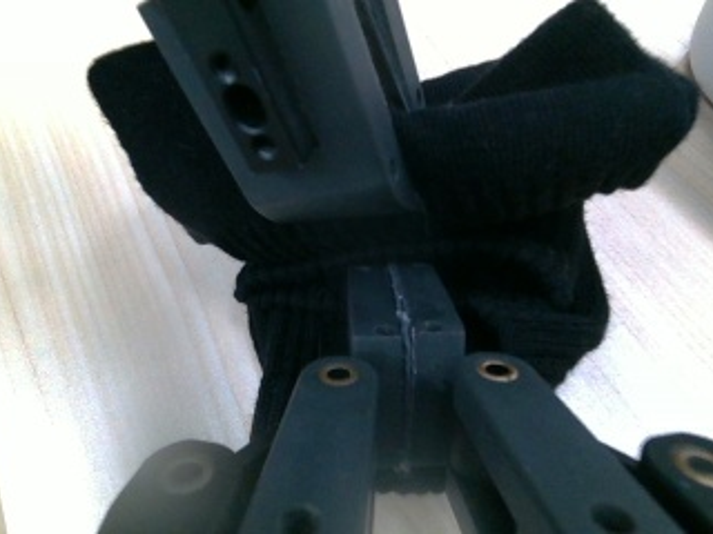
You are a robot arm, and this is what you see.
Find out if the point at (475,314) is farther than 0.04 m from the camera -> Yes.
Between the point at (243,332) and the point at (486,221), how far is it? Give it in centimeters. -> Best guess: 7.3 cm.
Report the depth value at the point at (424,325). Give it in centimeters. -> 7.1 cm.
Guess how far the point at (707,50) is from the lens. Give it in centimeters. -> Roughly 13.5 cm.
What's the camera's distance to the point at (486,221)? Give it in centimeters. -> Close to 8.2 cm.
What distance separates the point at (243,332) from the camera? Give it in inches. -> Roughly 5.0 in from the viewpoint.
